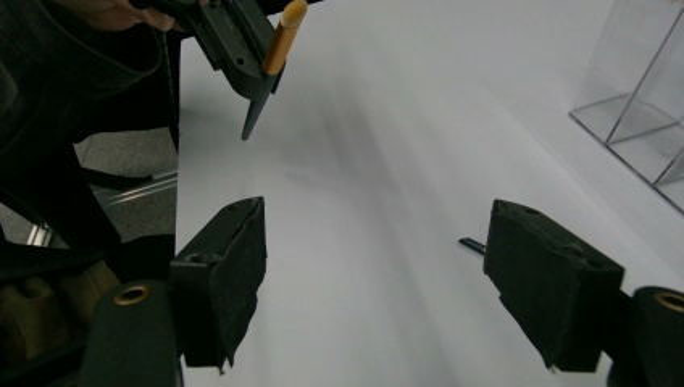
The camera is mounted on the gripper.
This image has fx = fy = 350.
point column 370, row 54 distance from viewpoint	382 millimetres
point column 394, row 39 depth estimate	392 millimetres
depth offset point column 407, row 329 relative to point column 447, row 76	-141 millimetres
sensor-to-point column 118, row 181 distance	1182 millimetres
